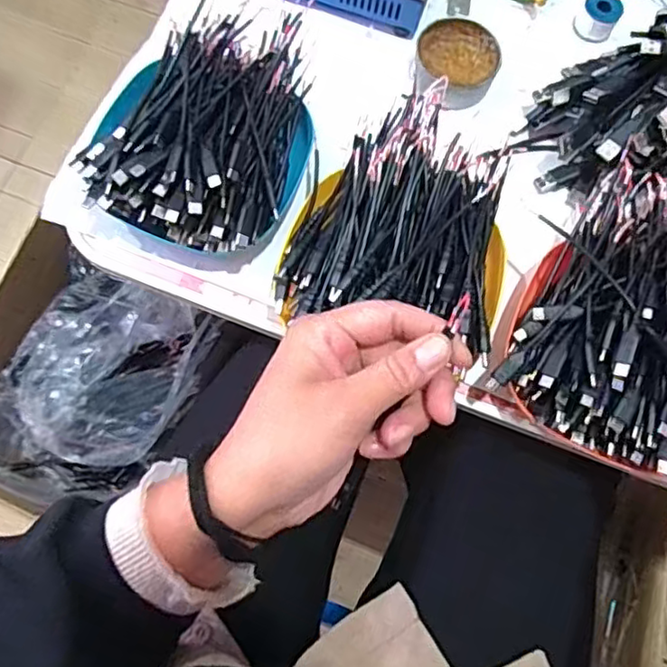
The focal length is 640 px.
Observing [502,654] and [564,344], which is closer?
[564,344]

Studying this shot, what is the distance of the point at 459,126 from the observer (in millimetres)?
465

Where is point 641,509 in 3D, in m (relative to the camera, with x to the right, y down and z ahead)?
(0.289, 0.163, 0.618)

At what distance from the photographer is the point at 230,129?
402 millimetres

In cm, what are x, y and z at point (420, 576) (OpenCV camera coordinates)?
(6.0, 16.3, 45.2)

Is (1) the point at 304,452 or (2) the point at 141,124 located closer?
(1) the point at 304,452

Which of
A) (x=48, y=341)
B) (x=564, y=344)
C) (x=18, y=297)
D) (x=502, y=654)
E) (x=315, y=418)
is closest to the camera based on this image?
(x=315, y=418)

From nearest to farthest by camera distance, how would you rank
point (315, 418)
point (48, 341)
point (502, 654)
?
point (315, 418), point (502, 654), point (48, 341)

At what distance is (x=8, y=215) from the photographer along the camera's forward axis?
1.036 m

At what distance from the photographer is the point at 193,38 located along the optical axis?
40.3 cm

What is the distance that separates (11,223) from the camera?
1.043 meters

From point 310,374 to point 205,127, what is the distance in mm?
199

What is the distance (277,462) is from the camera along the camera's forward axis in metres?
0.281

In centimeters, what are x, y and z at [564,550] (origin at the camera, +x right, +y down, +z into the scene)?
(14.6, 13.6, 41.8)

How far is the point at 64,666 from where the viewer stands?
0.283 meters

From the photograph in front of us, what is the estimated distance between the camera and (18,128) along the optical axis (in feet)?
3.601

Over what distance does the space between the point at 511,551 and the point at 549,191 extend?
0.817 ft

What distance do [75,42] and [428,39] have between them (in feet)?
2.927

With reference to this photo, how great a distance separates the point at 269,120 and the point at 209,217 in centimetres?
8.4

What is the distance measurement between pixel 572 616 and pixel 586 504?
74mm

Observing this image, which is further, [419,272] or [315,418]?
[419,272]

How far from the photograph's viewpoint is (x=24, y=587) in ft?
0.980

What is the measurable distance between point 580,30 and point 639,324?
27.6 centimetres
